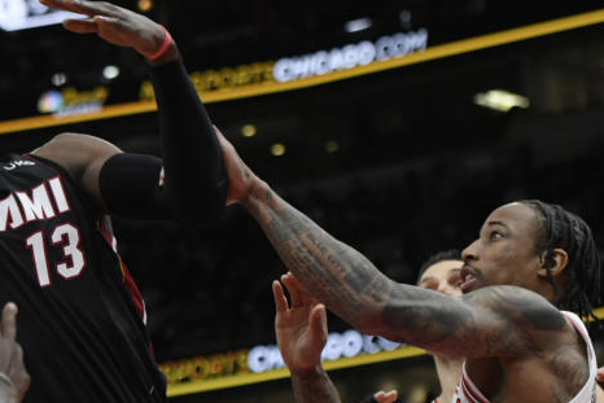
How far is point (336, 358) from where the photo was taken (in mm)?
20194

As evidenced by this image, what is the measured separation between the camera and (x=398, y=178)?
24.4 meters

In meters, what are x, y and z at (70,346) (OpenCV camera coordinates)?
(-0.62, 0.39, 3.67)

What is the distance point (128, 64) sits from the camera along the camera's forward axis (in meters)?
23.0

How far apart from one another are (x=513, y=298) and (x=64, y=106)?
18.9 metres

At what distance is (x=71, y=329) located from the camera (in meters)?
3.69

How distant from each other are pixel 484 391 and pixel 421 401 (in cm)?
1935

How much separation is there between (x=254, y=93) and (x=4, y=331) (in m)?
19.5

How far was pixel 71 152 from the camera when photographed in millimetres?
4013

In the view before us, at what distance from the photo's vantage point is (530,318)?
13.1ft

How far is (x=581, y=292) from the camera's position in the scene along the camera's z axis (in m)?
4.60

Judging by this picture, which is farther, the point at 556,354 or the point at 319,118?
the point at 319,118

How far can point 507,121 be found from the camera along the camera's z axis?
23.8 meters

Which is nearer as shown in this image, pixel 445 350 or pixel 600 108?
pixel 445 350

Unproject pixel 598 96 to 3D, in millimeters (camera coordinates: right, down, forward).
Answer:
(5138, -1834, 24392)

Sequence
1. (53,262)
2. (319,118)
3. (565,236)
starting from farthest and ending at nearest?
(319,118) → (565,236) → (53,262)

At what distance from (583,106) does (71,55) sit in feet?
29.3

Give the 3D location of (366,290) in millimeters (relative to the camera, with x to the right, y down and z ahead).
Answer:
(181, 253, 3934)

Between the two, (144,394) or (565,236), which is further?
(565,236)

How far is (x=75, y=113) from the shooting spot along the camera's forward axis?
22.1m

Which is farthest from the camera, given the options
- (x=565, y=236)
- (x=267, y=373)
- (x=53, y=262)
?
(x=267, y=373)

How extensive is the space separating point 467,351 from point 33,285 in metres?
1.22

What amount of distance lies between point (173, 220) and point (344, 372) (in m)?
18.1
